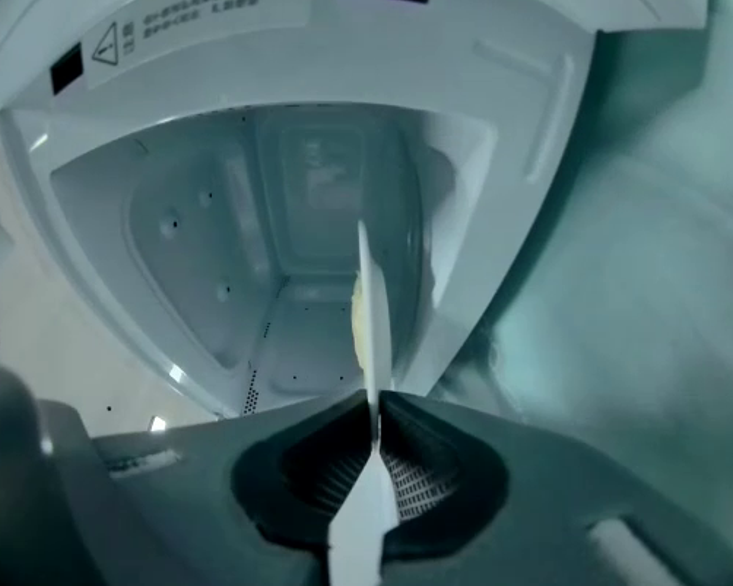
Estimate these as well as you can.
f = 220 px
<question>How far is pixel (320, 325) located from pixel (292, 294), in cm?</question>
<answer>8.4 centimeters</answer>
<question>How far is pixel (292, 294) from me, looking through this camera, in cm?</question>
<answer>37.9 centimeters</answer>
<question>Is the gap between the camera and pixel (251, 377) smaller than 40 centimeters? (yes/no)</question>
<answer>yes</answer>
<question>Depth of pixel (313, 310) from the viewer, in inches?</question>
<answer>14.2 inches</answer>
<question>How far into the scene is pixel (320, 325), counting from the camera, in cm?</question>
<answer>34.1 centimeters</answer>
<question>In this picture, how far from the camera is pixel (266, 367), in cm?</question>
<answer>27.8 centimeters</answer>
